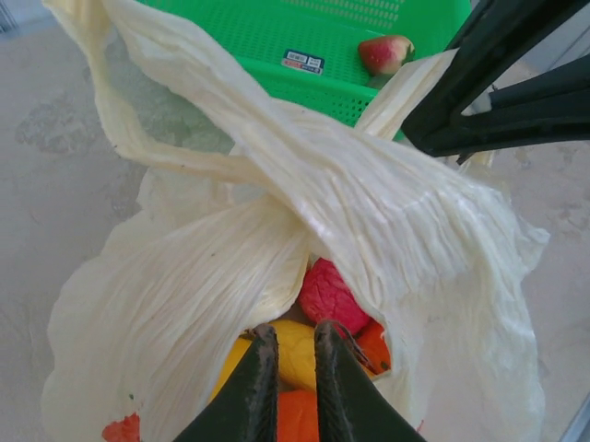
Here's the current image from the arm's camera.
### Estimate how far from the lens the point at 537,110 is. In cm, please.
9.1 cm

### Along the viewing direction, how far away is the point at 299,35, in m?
0.502 m

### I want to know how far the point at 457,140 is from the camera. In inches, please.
4.0 in

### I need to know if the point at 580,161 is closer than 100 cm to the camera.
Yes

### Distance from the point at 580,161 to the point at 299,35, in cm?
42.0 cm

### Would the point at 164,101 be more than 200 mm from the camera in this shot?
Yes

